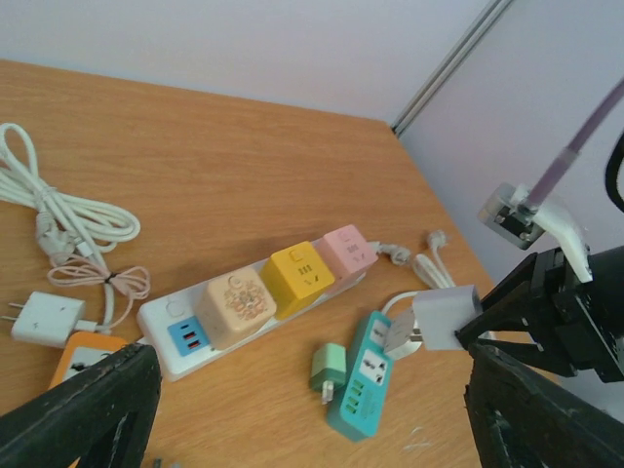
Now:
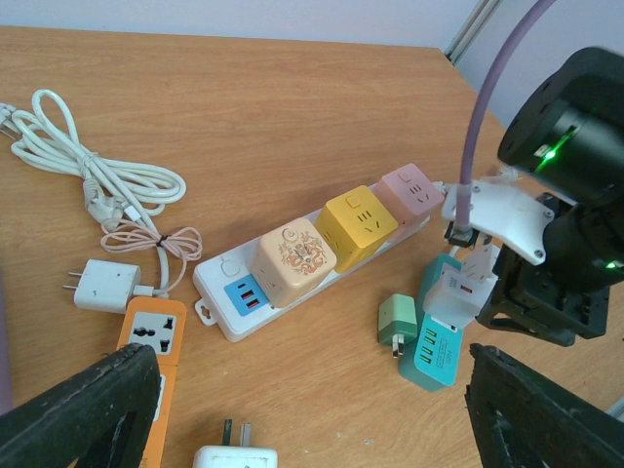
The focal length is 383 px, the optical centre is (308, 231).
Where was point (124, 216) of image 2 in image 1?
[75, 252]
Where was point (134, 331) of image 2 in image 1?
[71, 365]
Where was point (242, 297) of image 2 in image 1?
[184, 338]
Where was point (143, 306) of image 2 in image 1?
[84, 341]
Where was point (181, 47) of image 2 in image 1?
[150, 95]
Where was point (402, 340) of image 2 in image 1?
[331, 387]
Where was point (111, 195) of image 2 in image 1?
[64, 230]
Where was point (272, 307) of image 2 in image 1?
[212, 349]
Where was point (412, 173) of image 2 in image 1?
[352, 233]
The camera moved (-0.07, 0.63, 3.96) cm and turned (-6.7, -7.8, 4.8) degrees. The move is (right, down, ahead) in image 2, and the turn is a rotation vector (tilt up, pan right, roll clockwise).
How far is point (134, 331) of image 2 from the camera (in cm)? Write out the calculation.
In image 1: (71, 365)
Lens distortion: small
With the camera's turn undone = (71, 365) rotated by (6.7, 7.8, -4.8) degrees = (153, 325)
Parallax in x = 153 - 134 = 19 px
Pixels from centre = 153 - 308 = -155 px
Depth = (focal length × move right - pixels from centre × move ahead) / parallax = (383 × (-0.07) - (-155) × 3.96) / 19 = (-26.81 - (-613.8)) / 19 = 586.99 / 19 = 30.9 cm
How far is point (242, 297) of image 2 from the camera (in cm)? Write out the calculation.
In image 1: (184, 338)
Lens distortion: small
With the camera's turn undone = (184, 338) rotated by (6.7, 7.8, -4.8) degrees = (249, 296)
Parallax in x = 249 - 242 = 7 px, too small to triangulate
Depth by eye ≈ 35.8 cm
